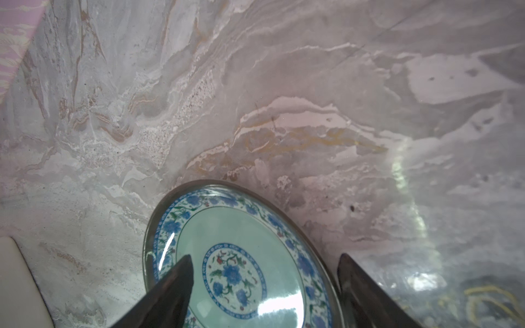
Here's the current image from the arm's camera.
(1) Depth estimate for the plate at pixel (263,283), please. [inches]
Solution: Depth: 4.9 in.
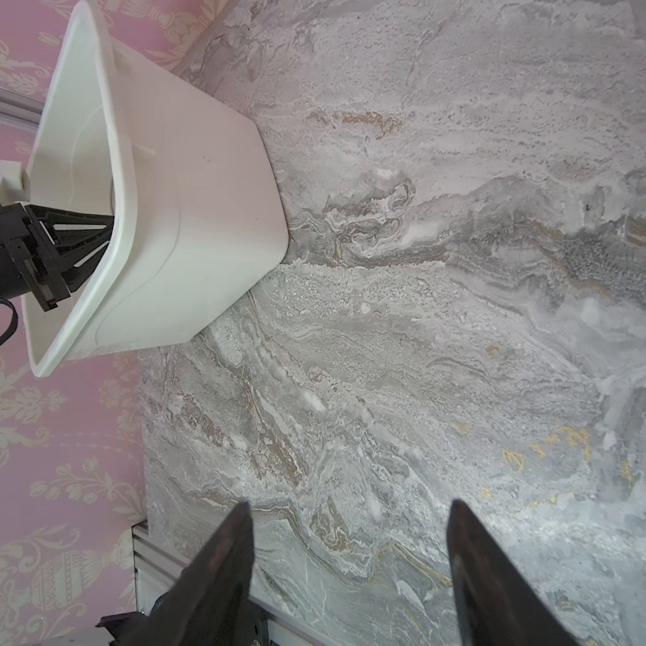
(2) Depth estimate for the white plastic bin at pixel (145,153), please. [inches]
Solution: Depth: 11.0 in.
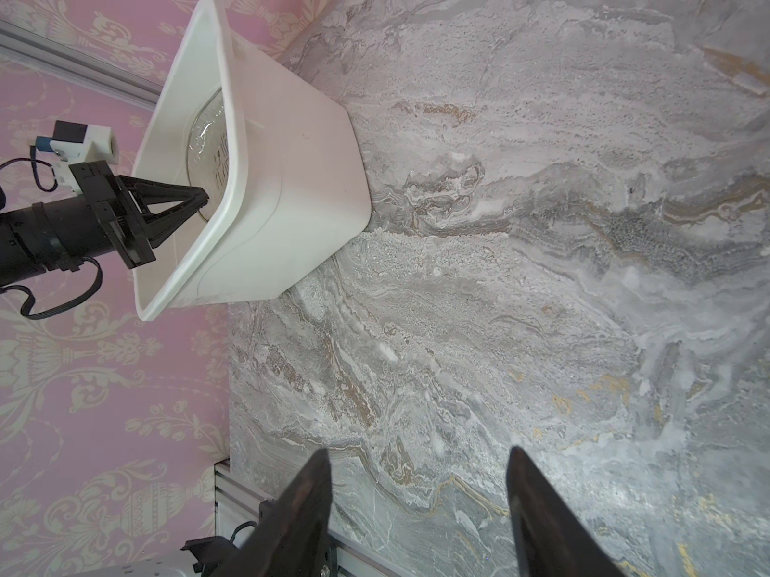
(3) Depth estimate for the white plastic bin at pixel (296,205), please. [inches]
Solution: Depth: 13.0 in.
